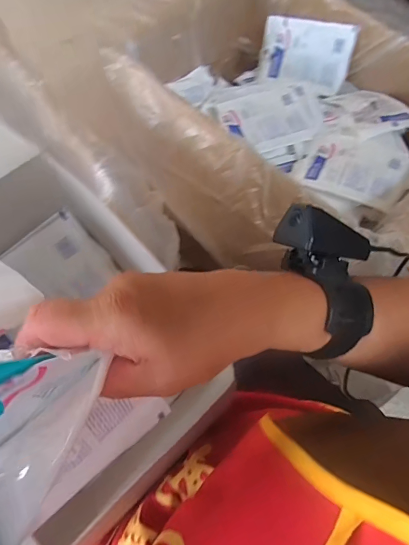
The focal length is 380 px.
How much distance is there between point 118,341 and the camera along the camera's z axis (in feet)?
0.615

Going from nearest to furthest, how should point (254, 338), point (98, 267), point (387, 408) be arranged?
point (254, 338) < point (98, 267) < point (387, 408)

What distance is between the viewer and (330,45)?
0.804 m

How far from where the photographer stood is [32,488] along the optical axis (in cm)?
19.4

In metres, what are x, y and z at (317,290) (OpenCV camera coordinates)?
(0.069, 0.011, 0.233)

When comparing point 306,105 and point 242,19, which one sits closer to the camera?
point 306,105

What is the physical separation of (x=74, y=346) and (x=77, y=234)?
0.309 meters

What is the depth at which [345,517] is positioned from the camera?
0.165 m

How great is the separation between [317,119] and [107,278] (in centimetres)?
53.9

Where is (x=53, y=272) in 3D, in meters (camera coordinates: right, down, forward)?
(-0.181, 0.000, 0.457)

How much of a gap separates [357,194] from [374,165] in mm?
67

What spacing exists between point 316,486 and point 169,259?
37.4 centimetres

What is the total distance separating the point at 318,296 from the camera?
231mm

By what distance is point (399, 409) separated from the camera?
59.4 centimetres

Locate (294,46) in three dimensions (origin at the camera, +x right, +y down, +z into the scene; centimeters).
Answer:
(19.9, -50.1, 84.2)

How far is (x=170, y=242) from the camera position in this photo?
0.537 meters

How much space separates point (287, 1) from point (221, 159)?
1.583ft

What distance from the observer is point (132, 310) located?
0.186m

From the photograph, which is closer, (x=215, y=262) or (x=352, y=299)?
(x=352, y=299)

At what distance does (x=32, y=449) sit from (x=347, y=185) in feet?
2.094

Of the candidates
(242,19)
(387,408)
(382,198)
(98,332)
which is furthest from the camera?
(242,19)

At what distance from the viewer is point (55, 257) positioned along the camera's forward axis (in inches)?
18.01

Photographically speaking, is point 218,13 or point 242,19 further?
point 242,19
